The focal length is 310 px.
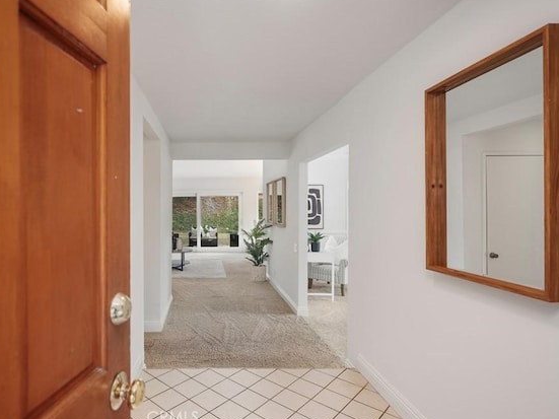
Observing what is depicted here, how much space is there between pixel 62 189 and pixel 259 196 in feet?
31.1

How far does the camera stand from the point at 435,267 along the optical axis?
1571 mm

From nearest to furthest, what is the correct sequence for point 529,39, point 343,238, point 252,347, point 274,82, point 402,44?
point 529,39 < point 402,44 < point 274,82 < point 252,347 < point 343,238

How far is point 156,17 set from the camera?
4.83 feet

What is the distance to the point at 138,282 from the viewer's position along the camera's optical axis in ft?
7.37

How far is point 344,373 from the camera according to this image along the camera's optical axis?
2.37 m

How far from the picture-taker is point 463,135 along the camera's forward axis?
4.85 ft

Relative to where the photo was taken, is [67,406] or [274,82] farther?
[274,82]

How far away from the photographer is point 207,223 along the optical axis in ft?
33.1

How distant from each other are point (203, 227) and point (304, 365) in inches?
315

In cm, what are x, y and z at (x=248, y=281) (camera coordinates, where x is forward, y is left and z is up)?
(571, 58, -131)

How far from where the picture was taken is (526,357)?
1.17 metres

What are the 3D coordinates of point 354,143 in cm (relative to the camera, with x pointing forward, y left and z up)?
(250, -59, 52)

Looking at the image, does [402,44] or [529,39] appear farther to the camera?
[402,44]

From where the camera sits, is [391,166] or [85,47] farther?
[391,166]

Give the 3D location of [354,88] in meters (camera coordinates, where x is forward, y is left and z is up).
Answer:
(2.44, -0.57, 0.93)

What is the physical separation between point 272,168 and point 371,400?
4147 mm

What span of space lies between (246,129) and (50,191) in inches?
132

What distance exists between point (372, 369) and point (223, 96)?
2.35 m

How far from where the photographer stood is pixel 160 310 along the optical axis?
10.6ft

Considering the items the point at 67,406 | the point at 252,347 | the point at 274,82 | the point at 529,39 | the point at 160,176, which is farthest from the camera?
the point at 160,176

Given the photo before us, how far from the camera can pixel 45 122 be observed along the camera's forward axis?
0.50 metres

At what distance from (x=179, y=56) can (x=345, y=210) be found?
4888mm
